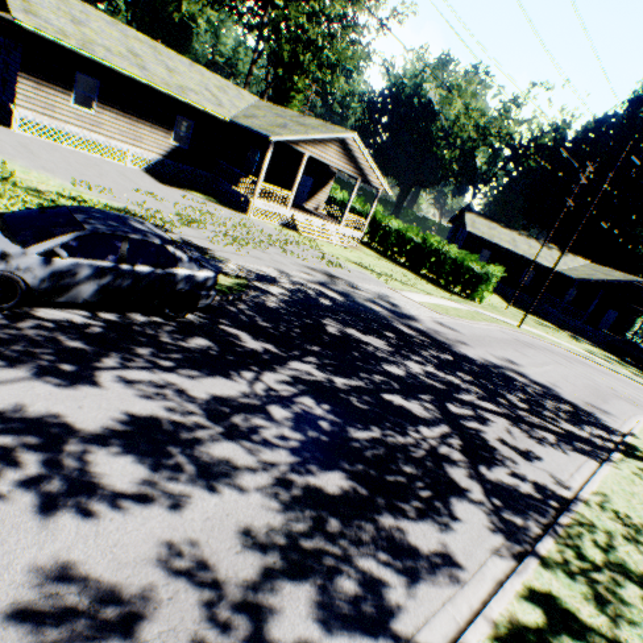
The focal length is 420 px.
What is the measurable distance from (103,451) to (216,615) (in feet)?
8.12

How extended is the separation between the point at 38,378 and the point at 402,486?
5.63 meters

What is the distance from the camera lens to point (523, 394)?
1407 cm

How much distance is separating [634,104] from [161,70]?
58.3 m

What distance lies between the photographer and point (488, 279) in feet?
96.2

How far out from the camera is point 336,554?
5006mm

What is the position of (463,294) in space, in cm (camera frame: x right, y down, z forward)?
(1098, -198, 3197)

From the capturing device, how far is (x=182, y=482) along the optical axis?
5.21m

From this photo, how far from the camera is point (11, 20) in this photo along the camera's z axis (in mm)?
19720

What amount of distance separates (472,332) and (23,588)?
765 inches

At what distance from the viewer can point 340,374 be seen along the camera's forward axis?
9874 mm

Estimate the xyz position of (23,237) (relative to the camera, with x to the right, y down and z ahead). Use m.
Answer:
(-4.87, -1.33, 7.41)

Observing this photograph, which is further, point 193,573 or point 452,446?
point 452,446

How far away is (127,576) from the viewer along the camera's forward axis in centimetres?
394

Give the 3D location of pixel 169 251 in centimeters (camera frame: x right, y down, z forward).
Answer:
(-301, -137, 881)

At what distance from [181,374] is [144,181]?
61.1 feet

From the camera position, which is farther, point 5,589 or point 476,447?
point 476,447

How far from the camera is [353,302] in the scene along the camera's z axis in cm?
1645

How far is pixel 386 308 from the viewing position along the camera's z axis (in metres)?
17.7

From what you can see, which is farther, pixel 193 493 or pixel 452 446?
pixel 452 446

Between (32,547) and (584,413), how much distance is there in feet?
54.8

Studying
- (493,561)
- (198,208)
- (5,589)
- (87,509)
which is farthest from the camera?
(198,208)

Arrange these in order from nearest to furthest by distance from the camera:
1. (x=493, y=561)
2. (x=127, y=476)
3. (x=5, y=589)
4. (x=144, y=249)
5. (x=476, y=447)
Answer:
(x=5, y=589)
(x=127, y=476)
(x=493, y=561)
(x=144, y=249)
(x=476, y=447)
